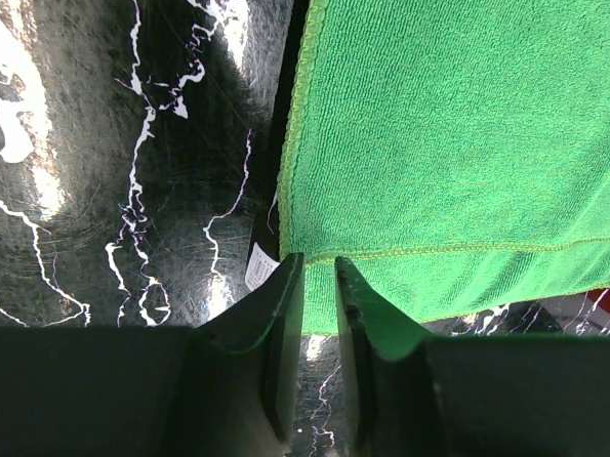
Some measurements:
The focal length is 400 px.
**I need to line up with the green towel at x=468, y=147. How far sideways? Answer in centimeters. Tell me briefly.**
Something like 6.2 cm to the right.

**To grab the white label at x=262, y=266, do I steer left or right? Tell me briefly.**
Left, that's it.

**Would the gripper still be short of the green towel at x=468, y=147 after advancing 3.1 cm in the direction it points?**
Yep

**From the fingertips, how far forward (along the gripper axis) is the white label at x=262, y=266? Answer in centimeters. Tell me briefly.**
1.1 cm ahead.

